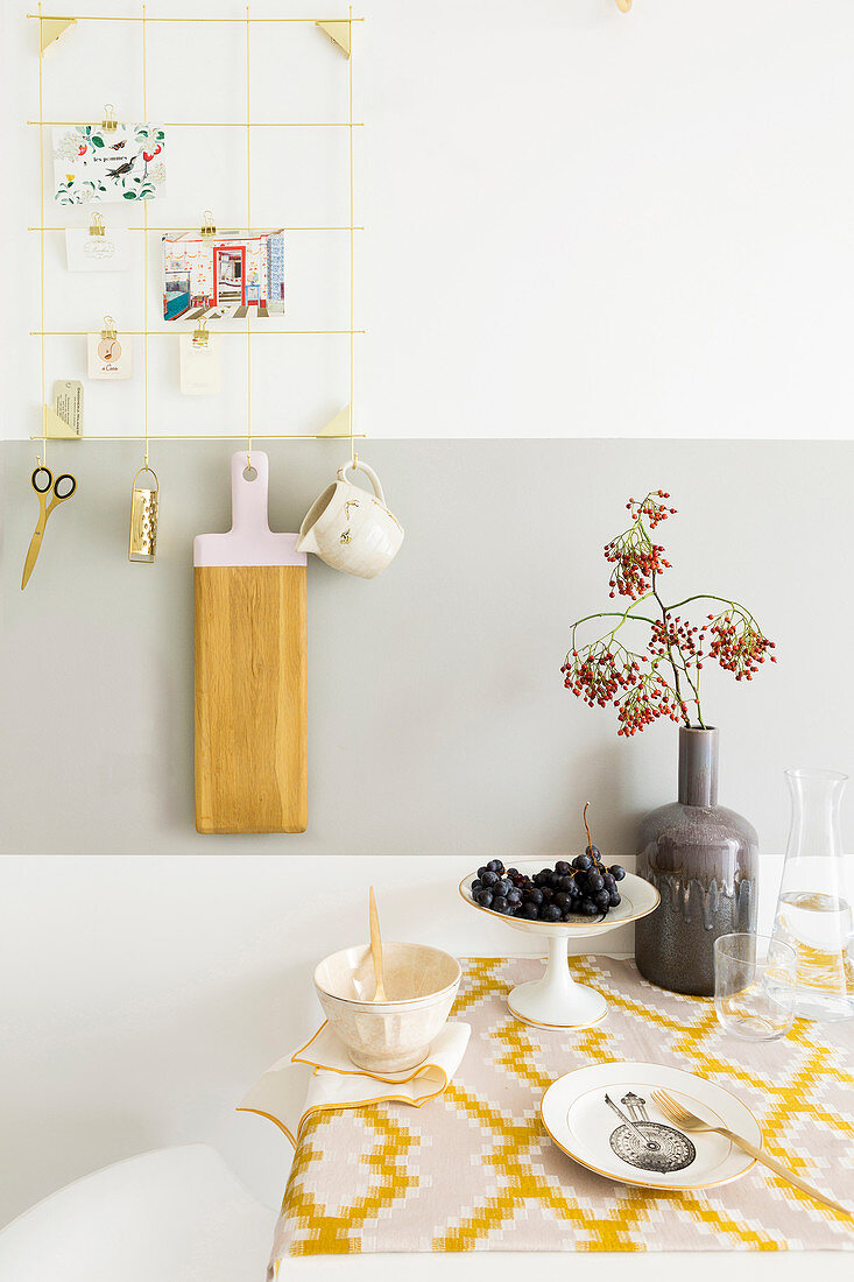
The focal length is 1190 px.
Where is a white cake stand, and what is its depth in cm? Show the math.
Location: (557, 977)
Endpoints: (526, 1023), (626, 874)
Span in pixels = √((626 − 526)² + (1023 − 874)²) = 179 px
True span ≈ 18.3 cm
Depth = focal length × true span / span in pixels = 1190 × 18.3 / 179 = 121.7 cm
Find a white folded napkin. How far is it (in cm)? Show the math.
Location: (354, 1079)
Endpoints: (241, 1100), (461, 1056)
Span in pixels = √((461 − 241)² + (1100 − 1056)²) = 224 px
True span ≈ 20.6 cm
Depth = focal length × true span / span in pixels = 1190 × 20.6 / 224 = 109.4 cm
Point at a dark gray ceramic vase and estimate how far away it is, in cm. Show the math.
Location: (693, 874)
Endpoints: (684, 990), (710, 731)
Span in pixels = √((710 − 684)² + (990 − 731)²) = 260 px
True span ≈ 27.6 cm
Depth = focal length × true span / span in pixels = 1190 × 27.6 / 260 = 126.3 cm
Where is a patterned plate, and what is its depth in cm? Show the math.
Location: (640, 1127)
Endpoints: (543, 1104), (759, 1145)
Span in pixels = √((759 − 543)² + (1145 − 1104)²) = 220 px
True span ≈ 18.8 cm
Depth = focal length × true span / span in pixels = 1190 × 18.8 / 220 = 101.7 cm
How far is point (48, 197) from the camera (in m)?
1.341
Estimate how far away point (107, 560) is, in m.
1.361
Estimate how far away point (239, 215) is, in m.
1.344
